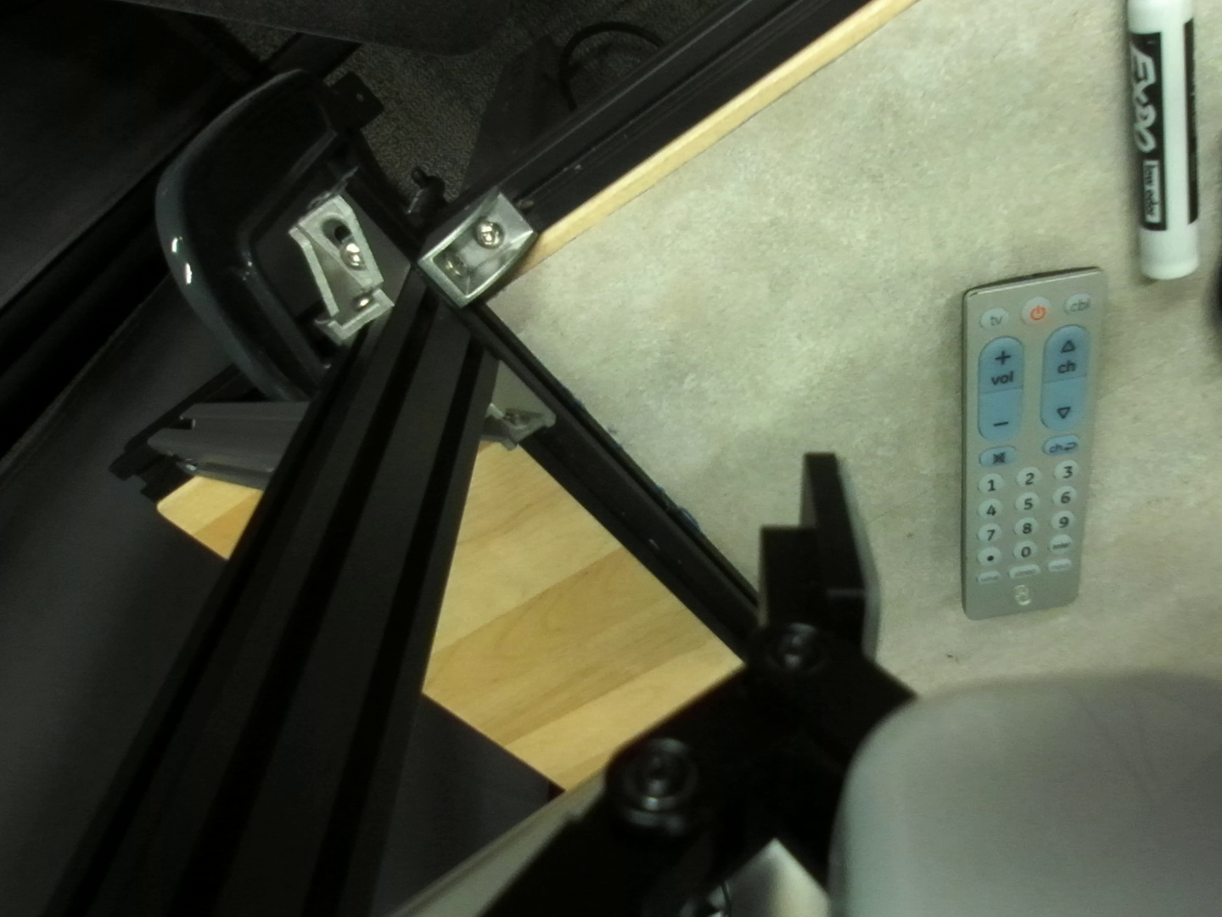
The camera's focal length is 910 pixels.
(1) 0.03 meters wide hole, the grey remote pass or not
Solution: Nope.
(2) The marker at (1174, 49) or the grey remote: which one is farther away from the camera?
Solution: The grey remote.
